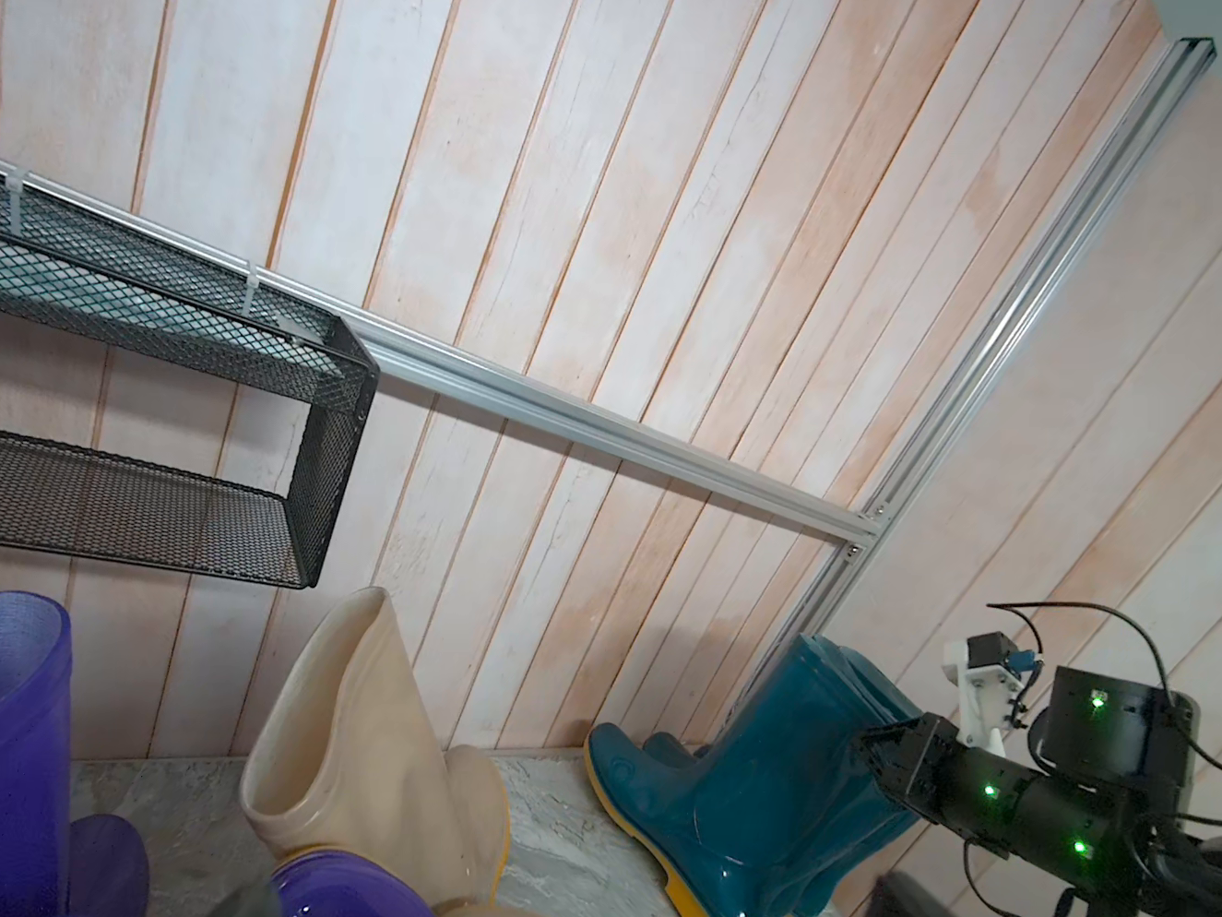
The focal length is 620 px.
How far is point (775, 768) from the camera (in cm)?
56.2
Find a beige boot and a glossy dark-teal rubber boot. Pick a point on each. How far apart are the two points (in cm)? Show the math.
Beige boot: at (350, 779), depth ≈ 30.7 cm
Glossy dark-teal rubber boot: at (763, 817), depth ≈ 56.7 cm
Gap across the image ≈ 31.0 cm
Depth gap = 56.7 - 30.7 = 26.0 cm
Distance = √(gap across the image² + depth gap²) = √(31.0² + 26.0²) = 40.5 cm
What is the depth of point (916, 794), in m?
0.444
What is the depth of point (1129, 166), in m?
0.677
